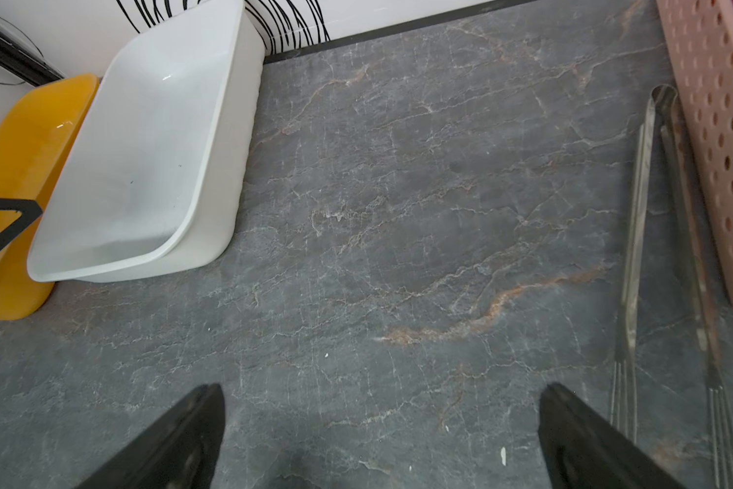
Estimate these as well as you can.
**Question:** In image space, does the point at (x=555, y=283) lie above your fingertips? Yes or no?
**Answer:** yes

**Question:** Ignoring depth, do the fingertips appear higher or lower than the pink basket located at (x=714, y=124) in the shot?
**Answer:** lower

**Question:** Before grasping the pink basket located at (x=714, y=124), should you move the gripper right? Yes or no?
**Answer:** yes

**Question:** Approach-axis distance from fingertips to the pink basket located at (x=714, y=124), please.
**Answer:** about 14.4 centimetres

